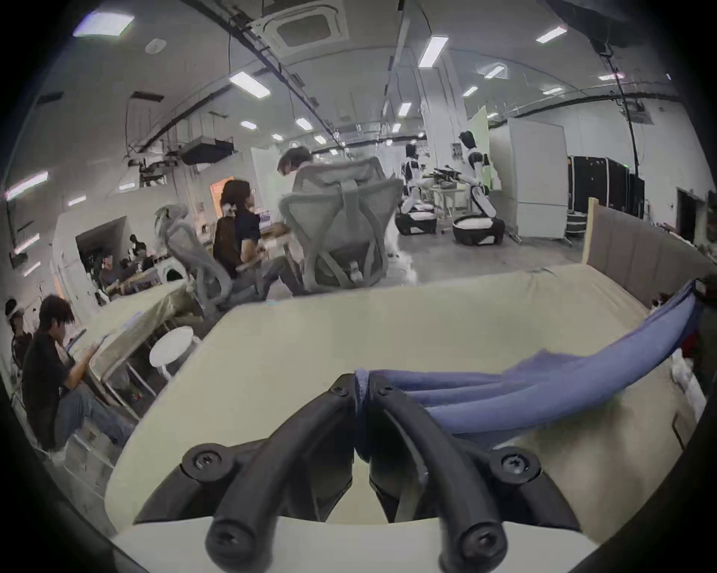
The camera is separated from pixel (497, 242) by 2434 millimetres.
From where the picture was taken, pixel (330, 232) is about 876 millimetres away.
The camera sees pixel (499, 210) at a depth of 2777 millimetres.
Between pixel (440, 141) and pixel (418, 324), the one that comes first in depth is pixel (418, 324).
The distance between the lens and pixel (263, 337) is 721 millimetres.
